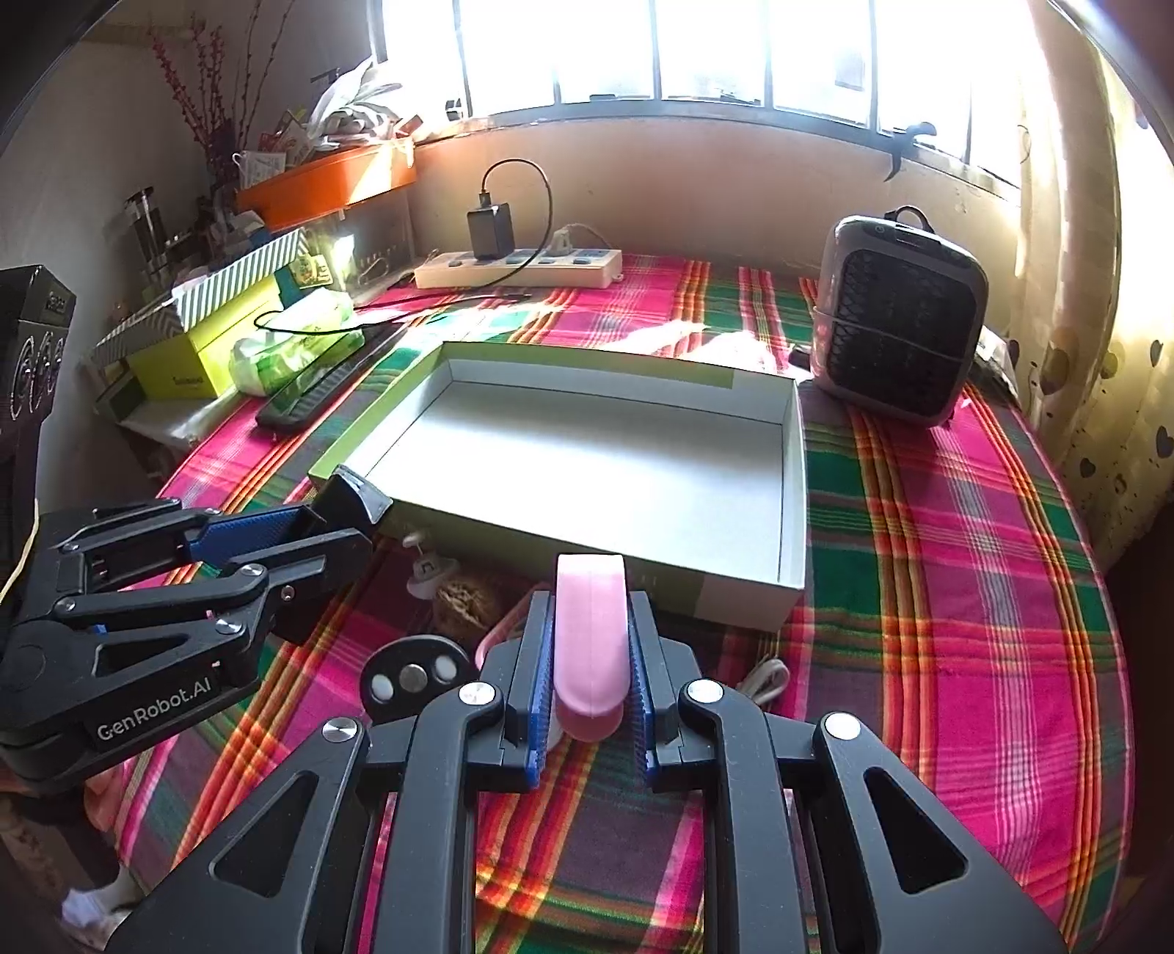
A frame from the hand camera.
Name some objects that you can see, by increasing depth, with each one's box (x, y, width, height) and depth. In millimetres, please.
- brown round object: [433, 572, 70, 81]; 168 mm
- gray portable heater: [812, 207, 176, 219]; 212 mm
- green and white box: [311, 341, 496, 290]; 257 mm
- black keyboard: [255, 324, 152, 109]; 319 mm
- green plastic bag: [229, 288, 135, 109]; 331 mm
- orange tray: [236, 140, 181, 92]; 404 mm
- white power strip: [415, 249, 207, 40]; 435 mm
- black power adapter: [467, 190, 48, 70]; 455 mm

